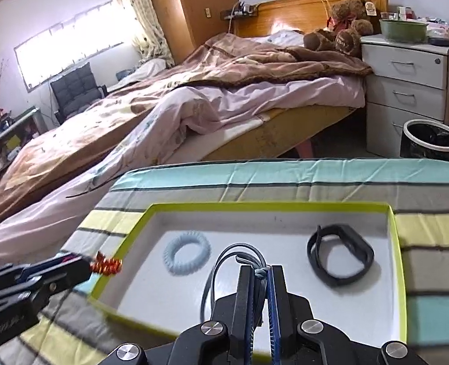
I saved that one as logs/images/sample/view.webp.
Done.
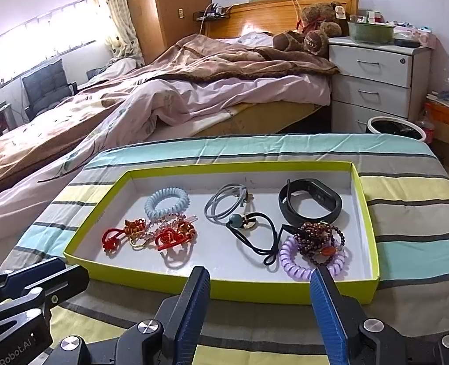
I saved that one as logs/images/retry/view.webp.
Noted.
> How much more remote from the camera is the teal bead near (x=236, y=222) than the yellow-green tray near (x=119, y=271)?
Around 0.042 metres.
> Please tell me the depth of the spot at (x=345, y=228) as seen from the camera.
Around 0.231 metres.
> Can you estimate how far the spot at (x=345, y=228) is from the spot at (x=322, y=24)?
Around 1.233 metres.
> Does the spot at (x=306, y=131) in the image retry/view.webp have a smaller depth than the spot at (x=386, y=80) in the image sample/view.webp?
No.
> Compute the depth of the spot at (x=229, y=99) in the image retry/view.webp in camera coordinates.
Around 0.941 metres.
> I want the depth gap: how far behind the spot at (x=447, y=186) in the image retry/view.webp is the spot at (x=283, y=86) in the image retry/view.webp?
Around 0.751 metres.
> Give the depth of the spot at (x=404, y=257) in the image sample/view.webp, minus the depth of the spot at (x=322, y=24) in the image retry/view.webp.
-0.887 metres.
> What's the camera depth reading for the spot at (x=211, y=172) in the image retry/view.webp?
Around 0.318 metres.
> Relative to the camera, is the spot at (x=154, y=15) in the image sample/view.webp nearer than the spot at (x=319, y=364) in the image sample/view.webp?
No.
